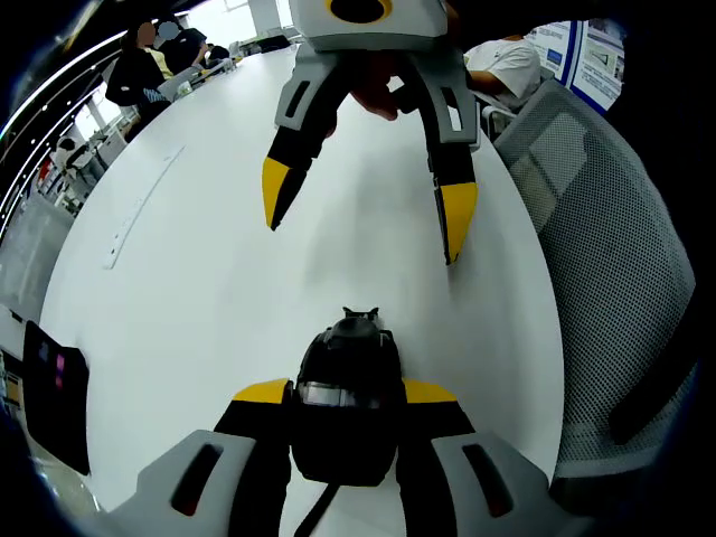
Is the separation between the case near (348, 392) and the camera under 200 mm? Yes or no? Yes.
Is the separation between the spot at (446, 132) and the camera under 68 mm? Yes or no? No.
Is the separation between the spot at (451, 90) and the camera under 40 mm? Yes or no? No.
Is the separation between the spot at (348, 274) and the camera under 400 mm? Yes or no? Yes.
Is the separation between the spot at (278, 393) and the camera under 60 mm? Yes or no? No.
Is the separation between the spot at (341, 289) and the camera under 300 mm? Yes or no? Yes.
